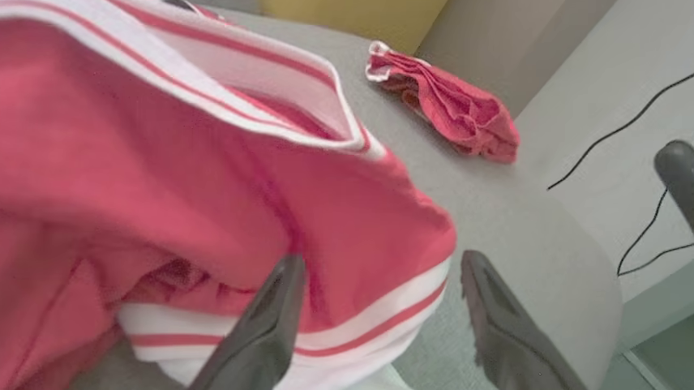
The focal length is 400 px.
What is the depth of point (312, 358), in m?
0.146
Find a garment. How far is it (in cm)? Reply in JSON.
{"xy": [464, 113], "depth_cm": 36.0}
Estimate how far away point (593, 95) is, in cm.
87.4
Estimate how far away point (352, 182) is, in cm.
12.7
